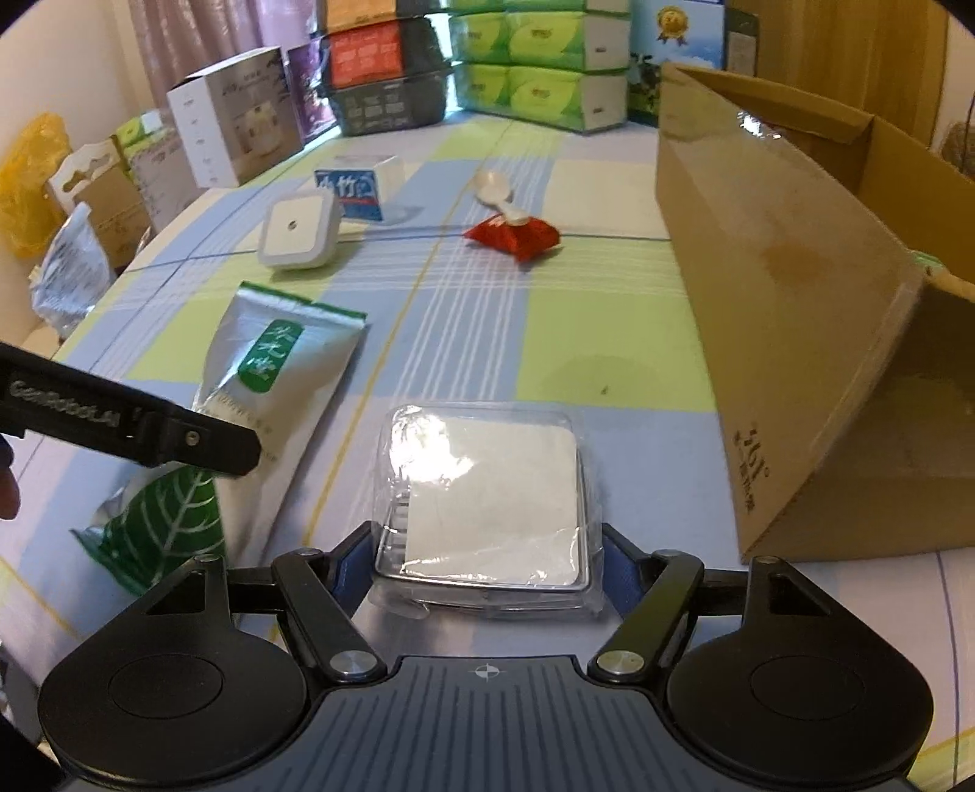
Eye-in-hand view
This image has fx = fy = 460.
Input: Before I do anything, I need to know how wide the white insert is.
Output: 0.049 m.
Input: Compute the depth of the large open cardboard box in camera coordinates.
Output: 0.114 m.
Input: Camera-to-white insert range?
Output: 0.131 m.
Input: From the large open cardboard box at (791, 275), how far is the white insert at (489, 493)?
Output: 0.117 m.
